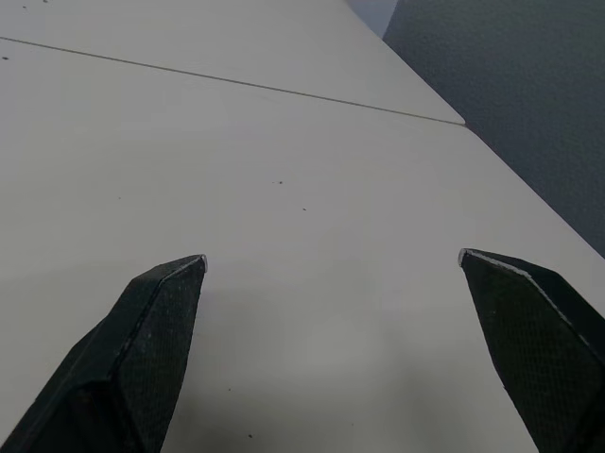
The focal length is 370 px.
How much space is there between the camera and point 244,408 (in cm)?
10.1

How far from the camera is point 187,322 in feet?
0.288

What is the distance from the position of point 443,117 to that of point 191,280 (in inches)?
12.45

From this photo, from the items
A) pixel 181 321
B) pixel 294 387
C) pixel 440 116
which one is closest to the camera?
pixel 181 321

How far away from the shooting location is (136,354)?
0.063 metres

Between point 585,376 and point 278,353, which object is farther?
point 278,353

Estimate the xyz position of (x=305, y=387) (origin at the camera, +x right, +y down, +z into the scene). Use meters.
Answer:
(0.001, 0.048, 0.112)

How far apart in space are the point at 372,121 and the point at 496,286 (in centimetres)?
21.6

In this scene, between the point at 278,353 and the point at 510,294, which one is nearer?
the point at 510,294

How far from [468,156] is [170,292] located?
0.902ft

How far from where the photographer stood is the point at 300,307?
130mm

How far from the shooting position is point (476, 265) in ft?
0.301

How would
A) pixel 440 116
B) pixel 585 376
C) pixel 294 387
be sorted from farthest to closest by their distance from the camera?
pixel 440 116
pixel 294 387
pixel 585 376

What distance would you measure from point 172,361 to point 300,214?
100mm

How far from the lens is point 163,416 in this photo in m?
0.071

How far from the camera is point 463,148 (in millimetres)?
299

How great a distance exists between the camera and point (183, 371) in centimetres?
8.4

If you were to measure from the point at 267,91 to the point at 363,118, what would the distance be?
0.242ft

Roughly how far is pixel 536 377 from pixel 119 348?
0.076m

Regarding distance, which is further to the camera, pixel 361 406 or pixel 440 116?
pixel 440 116

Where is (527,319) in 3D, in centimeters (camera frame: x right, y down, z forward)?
(4.5, 1.8, 7.3)

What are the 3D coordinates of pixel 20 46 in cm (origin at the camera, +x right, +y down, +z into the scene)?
(-15.8, -10.3, 20.3)

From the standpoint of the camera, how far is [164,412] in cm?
7.2
